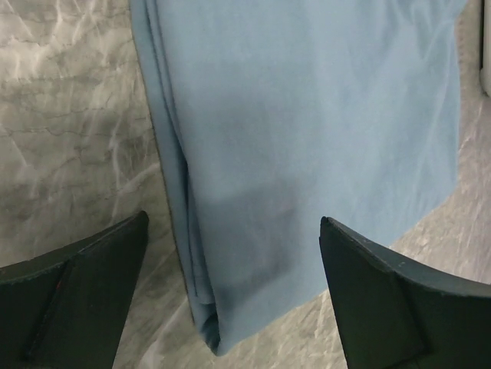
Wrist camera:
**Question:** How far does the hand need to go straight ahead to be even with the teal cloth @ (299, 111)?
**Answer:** 7.5 centimeters ahead.

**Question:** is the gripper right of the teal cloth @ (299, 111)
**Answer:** No

